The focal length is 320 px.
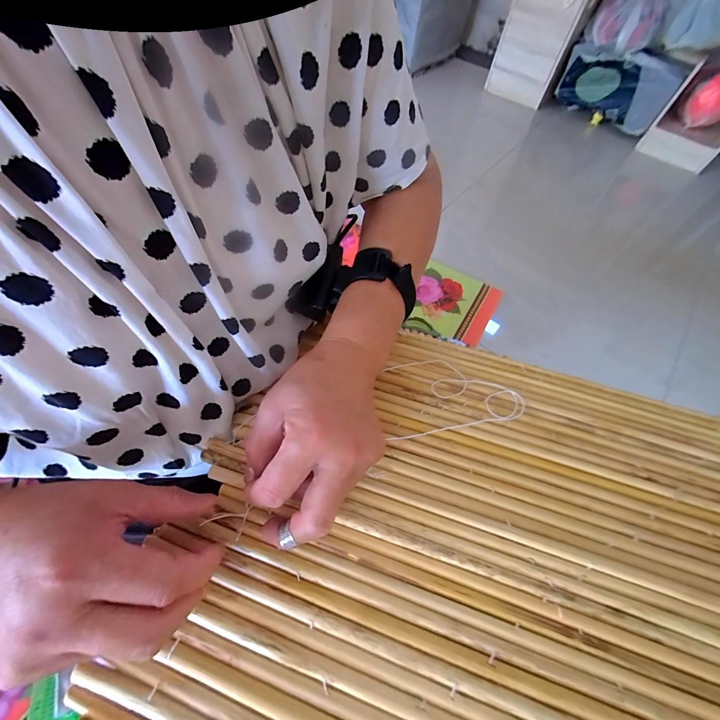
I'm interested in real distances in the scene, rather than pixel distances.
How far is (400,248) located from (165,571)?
27.8 centimetres

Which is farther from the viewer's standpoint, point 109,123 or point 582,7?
point 582,7

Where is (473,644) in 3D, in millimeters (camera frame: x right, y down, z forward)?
(67, 168, 190)

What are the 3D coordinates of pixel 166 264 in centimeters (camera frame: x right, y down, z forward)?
(-10.9, -5.4, 18.2)

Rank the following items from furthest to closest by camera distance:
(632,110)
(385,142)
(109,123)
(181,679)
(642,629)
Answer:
(632,110)
(385,142)
(642,629)
(181,679)
(109,123)

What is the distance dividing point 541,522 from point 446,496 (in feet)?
0.233

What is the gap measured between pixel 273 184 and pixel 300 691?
29.2cm

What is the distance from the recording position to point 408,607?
0.199 m

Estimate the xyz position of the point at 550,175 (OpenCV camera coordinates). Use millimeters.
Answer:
(877, -849, 1482)

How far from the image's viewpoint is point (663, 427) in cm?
30.5

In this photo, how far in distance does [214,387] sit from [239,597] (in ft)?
0.451

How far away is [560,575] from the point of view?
217 millimetres

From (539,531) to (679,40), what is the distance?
1.524 metres

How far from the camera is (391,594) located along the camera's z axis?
20.3 centimetres

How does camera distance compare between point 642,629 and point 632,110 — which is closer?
point 642,629

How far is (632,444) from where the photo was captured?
0.954ft

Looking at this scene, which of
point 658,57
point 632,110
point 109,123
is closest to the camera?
point 109,123

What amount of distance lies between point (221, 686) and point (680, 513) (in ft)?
1.112

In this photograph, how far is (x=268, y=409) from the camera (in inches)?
8.50

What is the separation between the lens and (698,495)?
26.4 centimetres

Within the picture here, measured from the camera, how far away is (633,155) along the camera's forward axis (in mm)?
1278

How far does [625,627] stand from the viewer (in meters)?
0.202

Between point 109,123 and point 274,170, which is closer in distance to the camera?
point 109,123
